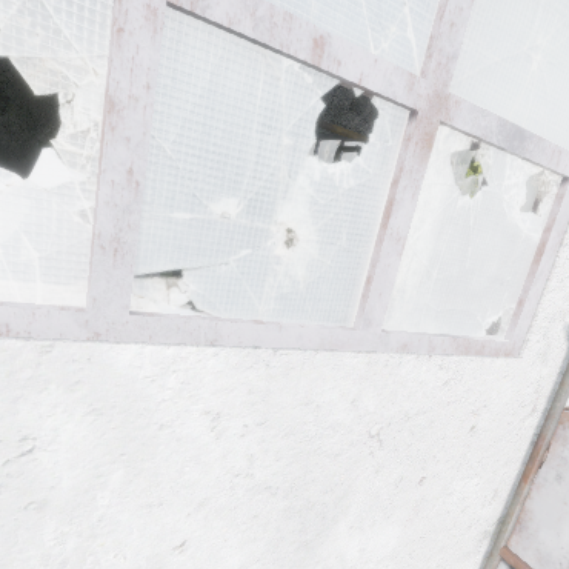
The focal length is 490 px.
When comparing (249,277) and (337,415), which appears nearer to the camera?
(337,415)

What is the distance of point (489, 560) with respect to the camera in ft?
12.1

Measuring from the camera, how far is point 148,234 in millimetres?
9667

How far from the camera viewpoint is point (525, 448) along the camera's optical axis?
3596mm

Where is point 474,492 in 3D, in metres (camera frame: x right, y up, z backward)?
(1.44, -1.58, -3.43)

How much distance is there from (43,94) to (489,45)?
14.0 meters

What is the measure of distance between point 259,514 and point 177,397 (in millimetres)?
890

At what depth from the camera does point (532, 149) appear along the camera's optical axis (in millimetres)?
2769

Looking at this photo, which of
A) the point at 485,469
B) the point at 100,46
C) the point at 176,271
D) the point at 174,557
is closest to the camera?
the point at 174,557

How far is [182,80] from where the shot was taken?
815cm

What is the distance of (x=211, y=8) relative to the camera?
185 centimetres

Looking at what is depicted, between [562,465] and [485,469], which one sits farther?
[562,465]

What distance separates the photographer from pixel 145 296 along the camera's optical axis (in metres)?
8.75

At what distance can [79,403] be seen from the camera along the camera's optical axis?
1.92m

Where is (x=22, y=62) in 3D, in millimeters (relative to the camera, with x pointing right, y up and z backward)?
(-8015, 6652, -17290)

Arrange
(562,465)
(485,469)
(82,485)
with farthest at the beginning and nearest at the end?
(562,465)
(485,469)
(82,485)

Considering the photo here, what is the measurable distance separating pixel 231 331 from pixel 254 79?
751 inches

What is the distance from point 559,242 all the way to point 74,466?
3029 mm

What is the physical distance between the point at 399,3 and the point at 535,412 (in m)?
8.58

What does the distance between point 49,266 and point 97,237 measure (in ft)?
32.0

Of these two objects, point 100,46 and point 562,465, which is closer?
point 562,465

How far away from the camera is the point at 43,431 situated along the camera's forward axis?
6.19ft

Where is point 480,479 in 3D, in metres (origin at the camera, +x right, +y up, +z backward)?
(1.48, -1.47, -3.42)
